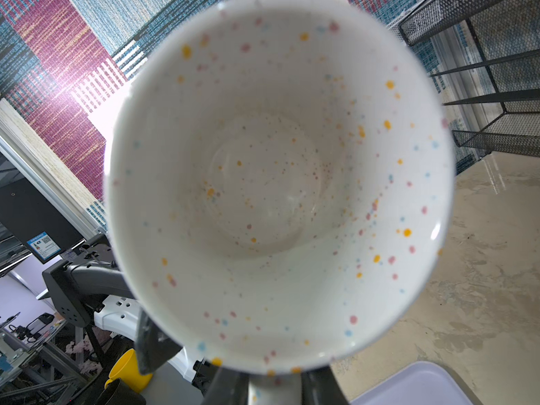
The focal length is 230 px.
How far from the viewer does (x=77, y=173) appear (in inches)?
24.99

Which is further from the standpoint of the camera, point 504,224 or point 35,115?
point 35,115

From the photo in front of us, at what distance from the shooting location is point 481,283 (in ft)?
1.203

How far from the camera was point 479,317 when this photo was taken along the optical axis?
1.098 ft

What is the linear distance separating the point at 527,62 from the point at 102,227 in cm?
106.5

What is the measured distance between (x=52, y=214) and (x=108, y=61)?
47.3cm

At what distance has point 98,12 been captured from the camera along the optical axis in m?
0.532

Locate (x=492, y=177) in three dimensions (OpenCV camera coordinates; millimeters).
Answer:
(509, -53, 520)

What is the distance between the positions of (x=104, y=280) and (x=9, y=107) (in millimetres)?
571

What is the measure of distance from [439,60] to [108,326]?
0.897 metres

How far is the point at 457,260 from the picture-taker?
0.421 m

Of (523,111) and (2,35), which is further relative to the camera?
(2,35)

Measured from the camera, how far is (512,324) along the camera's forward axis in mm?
307

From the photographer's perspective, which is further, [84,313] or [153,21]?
[153,21]

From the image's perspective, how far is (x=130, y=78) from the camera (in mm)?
572

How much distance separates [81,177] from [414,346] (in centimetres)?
83.2

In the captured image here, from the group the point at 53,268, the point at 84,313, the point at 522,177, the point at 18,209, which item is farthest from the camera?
the point at 18,209

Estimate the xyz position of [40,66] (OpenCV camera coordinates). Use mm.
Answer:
(-547, -303, 559)

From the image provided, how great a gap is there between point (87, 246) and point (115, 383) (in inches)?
18.54

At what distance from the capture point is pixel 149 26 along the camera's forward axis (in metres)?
0.544

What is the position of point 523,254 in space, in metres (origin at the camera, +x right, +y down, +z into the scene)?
(0.403, 0.076, 0.362)

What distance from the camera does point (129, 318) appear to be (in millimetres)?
378

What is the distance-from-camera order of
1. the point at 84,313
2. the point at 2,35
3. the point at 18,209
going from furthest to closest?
1. the point at 18,209
2. the point at 2,35
3. the point at 84,313
